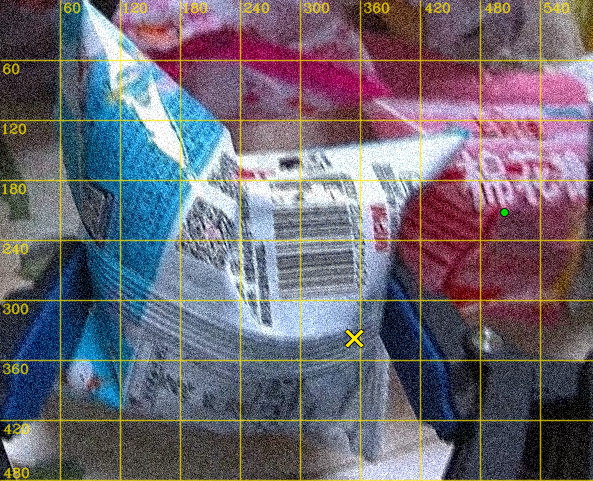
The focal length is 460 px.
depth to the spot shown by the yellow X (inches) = 4
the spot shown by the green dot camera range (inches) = 5
